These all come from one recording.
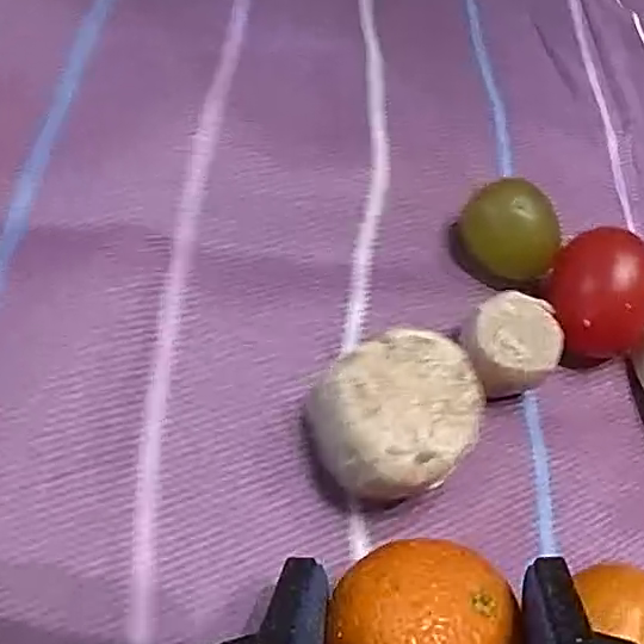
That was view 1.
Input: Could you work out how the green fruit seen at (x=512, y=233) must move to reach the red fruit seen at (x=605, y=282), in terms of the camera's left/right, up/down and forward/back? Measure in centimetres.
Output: Right: 2.2 centimeters, then down: 1.3 centimeters, then back: 0.5 centimeters.
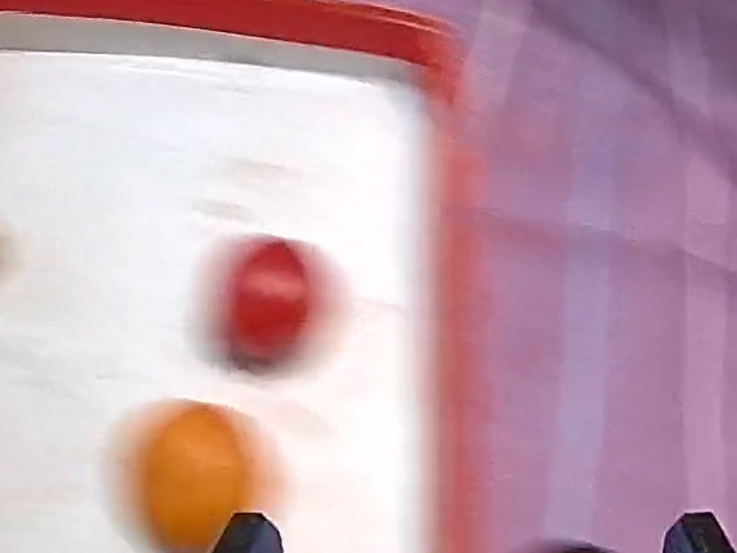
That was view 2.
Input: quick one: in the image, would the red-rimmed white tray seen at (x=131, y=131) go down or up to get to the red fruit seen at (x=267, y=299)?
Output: Down.
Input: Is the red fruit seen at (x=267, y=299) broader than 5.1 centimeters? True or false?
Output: False.
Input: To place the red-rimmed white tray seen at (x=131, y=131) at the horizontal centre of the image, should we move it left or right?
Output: Right.
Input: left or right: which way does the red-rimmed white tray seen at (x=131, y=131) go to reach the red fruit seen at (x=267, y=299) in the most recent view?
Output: Right.
